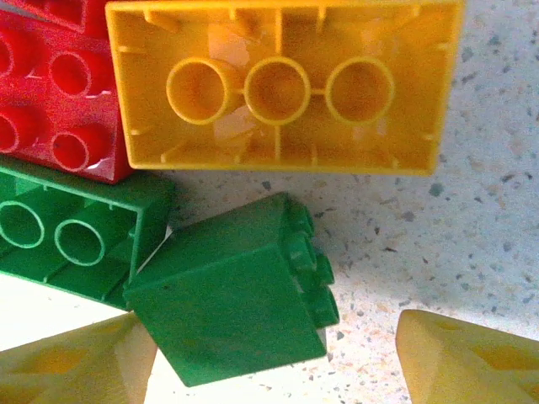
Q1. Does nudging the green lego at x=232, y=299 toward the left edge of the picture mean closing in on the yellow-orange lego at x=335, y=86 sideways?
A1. no

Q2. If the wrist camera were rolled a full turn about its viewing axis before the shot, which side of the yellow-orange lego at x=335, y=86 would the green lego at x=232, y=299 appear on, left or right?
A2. left

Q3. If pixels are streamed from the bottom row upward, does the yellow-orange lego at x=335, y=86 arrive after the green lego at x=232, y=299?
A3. yes

